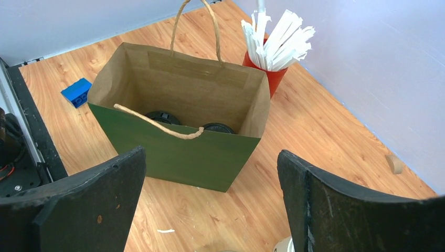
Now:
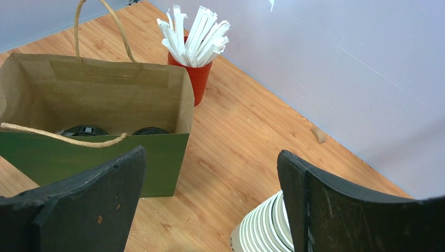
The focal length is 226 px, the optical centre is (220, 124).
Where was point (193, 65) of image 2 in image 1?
[268, 69]
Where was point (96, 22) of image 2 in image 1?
[182, 17]
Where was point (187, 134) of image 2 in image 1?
[258, 139]
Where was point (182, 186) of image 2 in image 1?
[236, 185]
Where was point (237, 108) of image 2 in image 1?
[304, 118]
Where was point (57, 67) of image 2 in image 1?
[152, 58]
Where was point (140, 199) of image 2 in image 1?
[196, 187]
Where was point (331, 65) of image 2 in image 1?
[429, 87]
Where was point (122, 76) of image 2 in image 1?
[204, 72]
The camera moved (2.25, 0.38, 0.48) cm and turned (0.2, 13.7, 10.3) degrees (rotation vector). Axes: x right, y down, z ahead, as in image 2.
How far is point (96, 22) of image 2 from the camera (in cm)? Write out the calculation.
Match in image 1: (182, 17)
Lens distortion: small
Without the rotation = (182, 17) rotated by (-0.2, -13.7, -10.3) degrees = (103, 23)
Disparity in x = 103 - 96 = 7 px, too small to triangulate
Depth ≈ 69.9 cm
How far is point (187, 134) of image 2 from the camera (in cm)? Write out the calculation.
Match in image 1: (258, 139)
Lens distortion: small
Without the rotation = (258, 139) rotated by (-0.2, -13.7, -10.3) degrees = (206, 137)
Disparity in x = 206 - 187 = 19 px
Pixels from centre = 206 - 220 = -14 px
Depth = (focal length · move right - pixels from centre · move ahead) / disparity = (226 · 2.25 - (-14) · 0.48) / 19 = (508.5 - (-6.72)) / 19 = 515.22 / 19 = 27.1 cm
